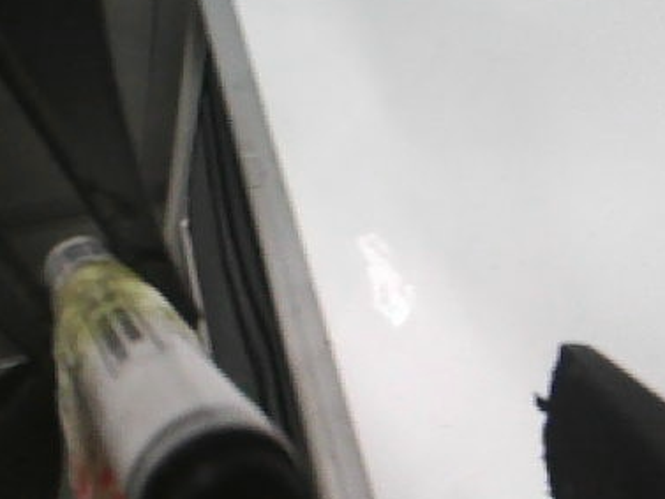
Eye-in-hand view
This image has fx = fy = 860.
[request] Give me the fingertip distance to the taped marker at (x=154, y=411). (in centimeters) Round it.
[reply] Around 3 centimeters, I'd say.
